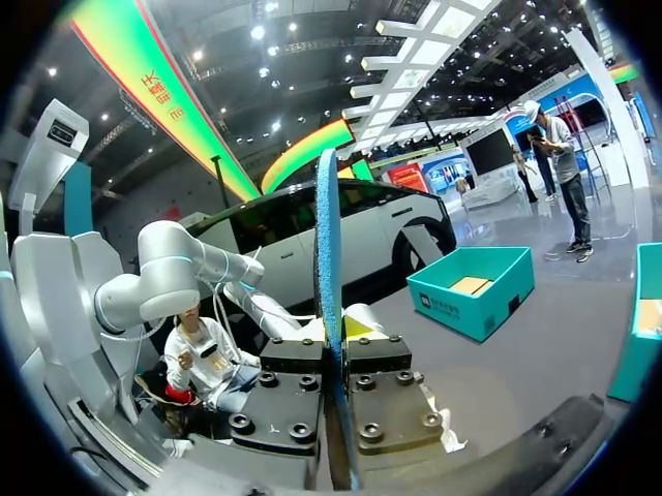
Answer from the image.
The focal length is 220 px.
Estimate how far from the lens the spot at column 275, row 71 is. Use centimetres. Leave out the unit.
430.7
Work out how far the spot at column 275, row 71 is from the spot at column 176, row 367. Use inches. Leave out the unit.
241.9
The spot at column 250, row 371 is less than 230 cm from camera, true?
yes
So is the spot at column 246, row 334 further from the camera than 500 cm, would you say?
no
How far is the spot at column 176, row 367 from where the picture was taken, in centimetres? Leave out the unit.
84.9
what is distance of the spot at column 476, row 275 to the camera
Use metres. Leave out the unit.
0.736
